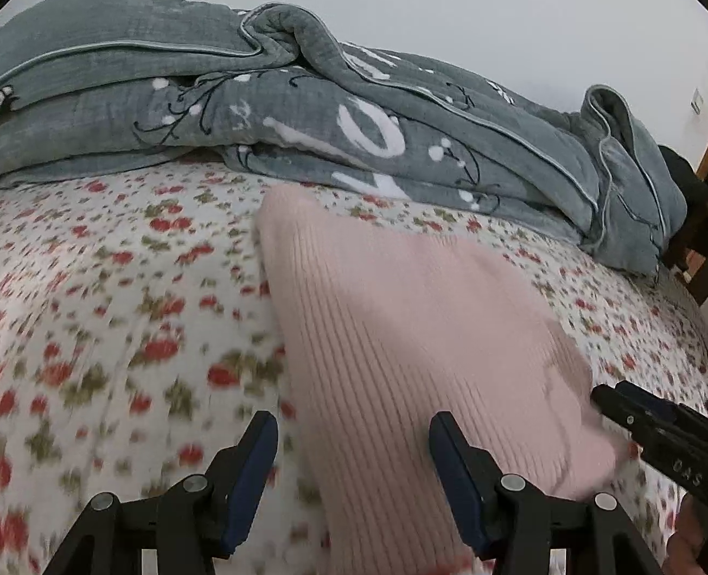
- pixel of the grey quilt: (249, 107)
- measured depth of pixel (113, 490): 102mm
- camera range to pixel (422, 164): 408mm
